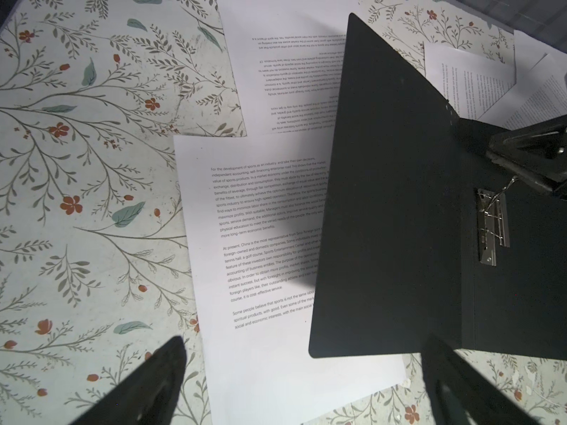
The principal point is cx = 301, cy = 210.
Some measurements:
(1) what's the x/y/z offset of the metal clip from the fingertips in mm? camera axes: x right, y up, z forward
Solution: (273, 48, 248)
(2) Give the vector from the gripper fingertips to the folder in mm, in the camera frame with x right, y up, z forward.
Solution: (106, -14, 146)
